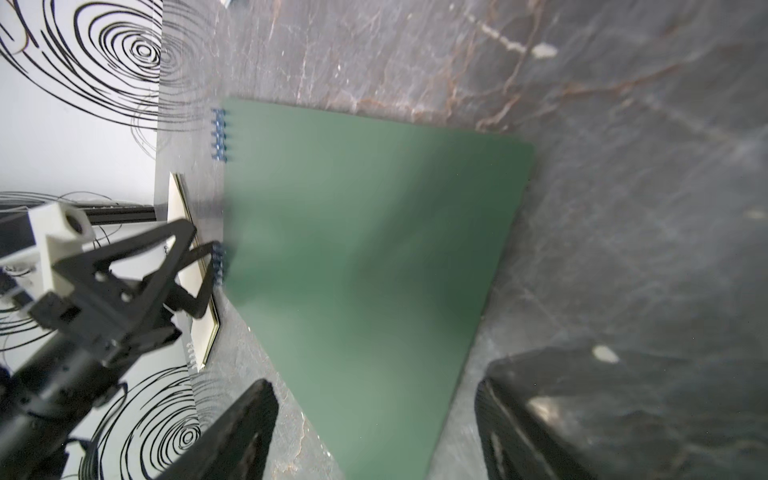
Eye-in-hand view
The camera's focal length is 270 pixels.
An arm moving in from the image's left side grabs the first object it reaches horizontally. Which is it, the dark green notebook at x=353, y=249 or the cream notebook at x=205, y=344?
The cream notebook.
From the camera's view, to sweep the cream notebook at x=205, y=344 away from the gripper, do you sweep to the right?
No.
